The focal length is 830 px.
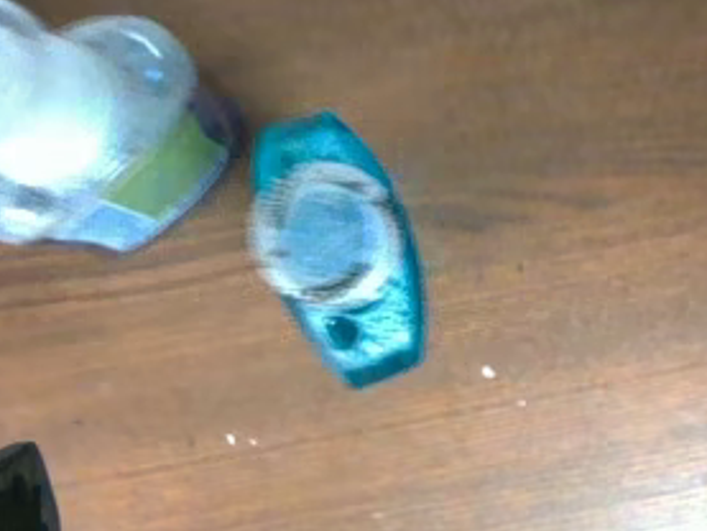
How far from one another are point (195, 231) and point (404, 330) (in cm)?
16.1

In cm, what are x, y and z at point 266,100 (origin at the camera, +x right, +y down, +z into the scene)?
(-3.6, -7.1, 35.6)

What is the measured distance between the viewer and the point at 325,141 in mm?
220

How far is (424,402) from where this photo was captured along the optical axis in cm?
35.0

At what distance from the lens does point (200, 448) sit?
35.3 centimetres

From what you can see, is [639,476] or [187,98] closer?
[187,98]

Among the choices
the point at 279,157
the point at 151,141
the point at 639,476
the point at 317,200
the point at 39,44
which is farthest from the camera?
the point at 639,476

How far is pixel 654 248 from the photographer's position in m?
0.349

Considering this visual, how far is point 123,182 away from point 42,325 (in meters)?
0.123

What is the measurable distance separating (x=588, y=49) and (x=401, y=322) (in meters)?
0.195

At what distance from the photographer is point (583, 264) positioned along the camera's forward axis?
1.147 feet

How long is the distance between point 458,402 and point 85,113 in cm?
19.5

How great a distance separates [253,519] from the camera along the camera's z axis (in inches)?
13.83

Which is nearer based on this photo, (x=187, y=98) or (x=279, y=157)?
(x=279, y=157)

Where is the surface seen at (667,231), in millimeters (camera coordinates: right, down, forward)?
(137, -15, 348)

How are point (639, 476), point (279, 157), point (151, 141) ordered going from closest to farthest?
point (279, 157)
point (151, 141)
point (639, 476)

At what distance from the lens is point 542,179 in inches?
13.82

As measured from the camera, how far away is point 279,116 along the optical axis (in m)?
0.356

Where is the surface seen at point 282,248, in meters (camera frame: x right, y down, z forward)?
(-0.015, -0.004, 0.179)

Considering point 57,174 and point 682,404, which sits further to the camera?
point 682,404

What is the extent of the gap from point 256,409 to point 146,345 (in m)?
0.052

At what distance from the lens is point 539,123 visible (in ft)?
1.154

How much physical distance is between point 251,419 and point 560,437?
0.128m
